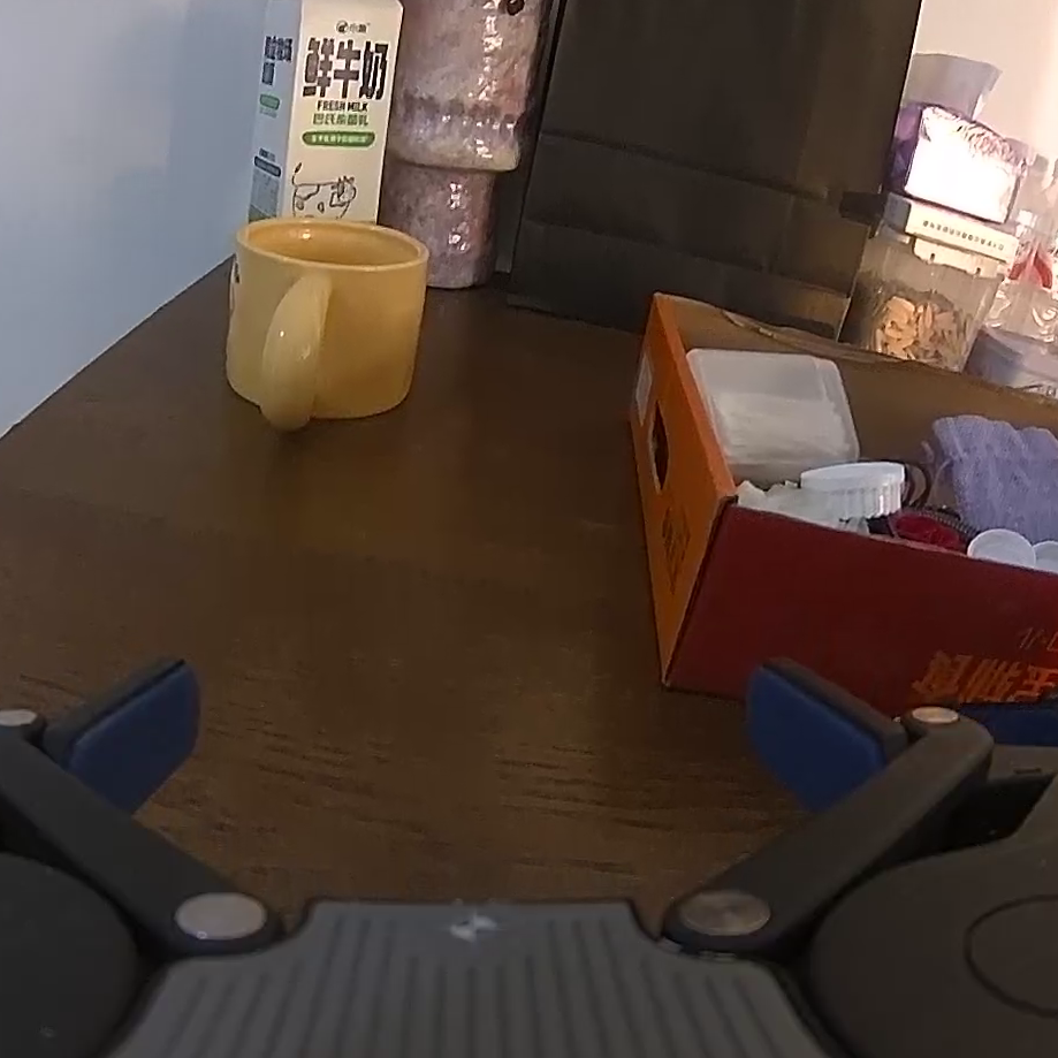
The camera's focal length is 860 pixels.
I'm about to grab the yellow mug located at (x=324, y=296). How wide is it (inches)? Leave out the unit.
3.6

If you measured from the camera, would the purple cloth located at (x=1014, y=478) or the black paper bag located at (x=727, y=56) be closer?
purple cloth

Is it the yellow mug located at (x=324, y=296) or the box located at (x=906, y=623) that's closer to the camera?
box

Estimate the distance from the camera to the milk carton located at (x=330, y=25). Use inches. Leave out the unit.
19.5

